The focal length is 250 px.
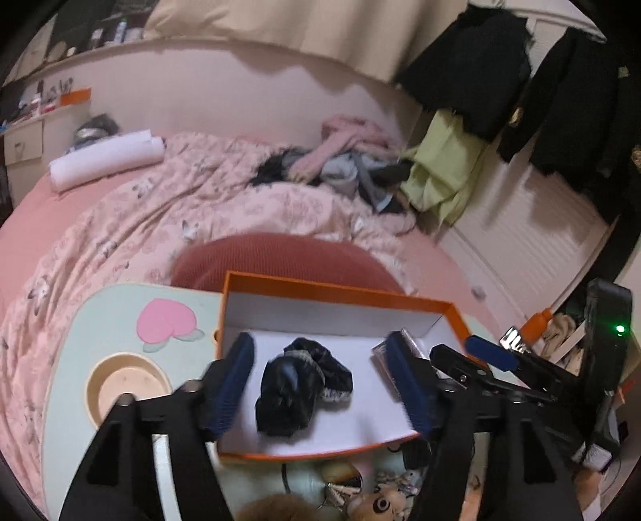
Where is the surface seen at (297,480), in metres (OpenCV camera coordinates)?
(-0.017, 0.150, 0.129)

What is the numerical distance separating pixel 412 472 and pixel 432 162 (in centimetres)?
102.9

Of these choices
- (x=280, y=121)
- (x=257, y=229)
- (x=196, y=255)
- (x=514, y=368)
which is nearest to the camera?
(x=514, y=368)

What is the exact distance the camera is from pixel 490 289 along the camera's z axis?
31.20 inches

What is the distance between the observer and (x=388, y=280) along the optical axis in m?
0.341

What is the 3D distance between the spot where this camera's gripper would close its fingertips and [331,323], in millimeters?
101

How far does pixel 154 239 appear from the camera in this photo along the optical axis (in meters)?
0.413

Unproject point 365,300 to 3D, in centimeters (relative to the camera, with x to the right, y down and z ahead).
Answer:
(4.1, 2.8, 22.1)

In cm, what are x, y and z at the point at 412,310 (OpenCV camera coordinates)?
(9.6, 4.2, 24.3)

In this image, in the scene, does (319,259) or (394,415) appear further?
(319,259)

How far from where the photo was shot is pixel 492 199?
789 millimetres

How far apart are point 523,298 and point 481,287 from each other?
19.7 centimetres

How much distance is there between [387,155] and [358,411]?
3.465 feet

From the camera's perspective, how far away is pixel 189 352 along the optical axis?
0.179m

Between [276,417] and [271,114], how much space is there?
1175 mm

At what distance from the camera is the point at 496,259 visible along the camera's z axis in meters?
0.775

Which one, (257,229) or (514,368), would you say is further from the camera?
(257,229)

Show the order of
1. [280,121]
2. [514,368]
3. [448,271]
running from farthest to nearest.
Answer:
1. [280,121]
2. [448,271]
3. [514,368]

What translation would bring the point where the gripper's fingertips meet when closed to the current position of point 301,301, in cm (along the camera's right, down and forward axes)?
(-1.6, -0.8, 7.6)

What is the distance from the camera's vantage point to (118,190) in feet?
1.457

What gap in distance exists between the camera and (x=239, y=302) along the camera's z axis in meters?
0.193

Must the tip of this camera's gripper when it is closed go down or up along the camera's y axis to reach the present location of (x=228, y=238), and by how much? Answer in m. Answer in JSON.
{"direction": "up", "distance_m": 0.077}

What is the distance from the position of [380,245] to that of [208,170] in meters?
0.595

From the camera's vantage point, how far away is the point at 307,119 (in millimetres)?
1001

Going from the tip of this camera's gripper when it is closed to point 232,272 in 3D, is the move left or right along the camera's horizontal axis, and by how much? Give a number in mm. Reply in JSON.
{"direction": "left", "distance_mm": 65}

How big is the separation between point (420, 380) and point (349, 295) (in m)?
0.138

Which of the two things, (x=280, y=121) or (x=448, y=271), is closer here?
(x=448, y=271)
